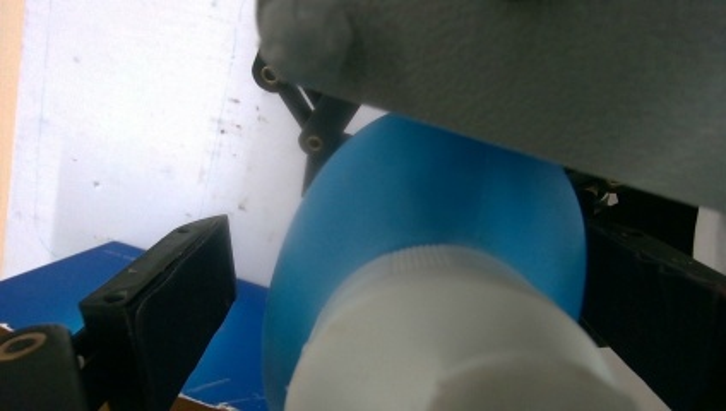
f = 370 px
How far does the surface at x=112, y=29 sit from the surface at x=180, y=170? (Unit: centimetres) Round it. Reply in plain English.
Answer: The vector from the surface at x=180, y=170 to the surface at x=112, y=29 has a length of 14 cm.
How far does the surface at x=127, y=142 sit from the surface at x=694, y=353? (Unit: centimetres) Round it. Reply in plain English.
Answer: The vector from the surface at x=694, y=353 to the surface at x=127, y=142 has a length of 43 cm.
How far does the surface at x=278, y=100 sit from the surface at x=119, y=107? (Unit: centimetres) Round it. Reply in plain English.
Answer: The vector from the surface at x=119, y=107 to the surface at x=278, y=100 has a length of 16 cm.
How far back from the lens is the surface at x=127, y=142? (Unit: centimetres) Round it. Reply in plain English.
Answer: The surface at x=127, y=142 has a depth from the camera of 37 cm.
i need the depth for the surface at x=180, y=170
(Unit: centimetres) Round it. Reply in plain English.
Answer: The distance from the camera to the surface at x=180, y=170 comes out to 37 cm.
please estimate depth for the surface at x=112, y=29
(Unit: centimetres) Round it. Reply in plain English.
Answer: Along the camera's viewing axis, the surface at x=112, y=29 is 35 cm out.
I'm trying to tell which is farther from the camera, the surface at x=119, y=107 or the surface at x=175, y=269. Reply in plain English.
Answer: Depth comparison of the surface at x=119, y=107 and the surface at x=175, y=269: the farther is the surface at x=119, y=107.
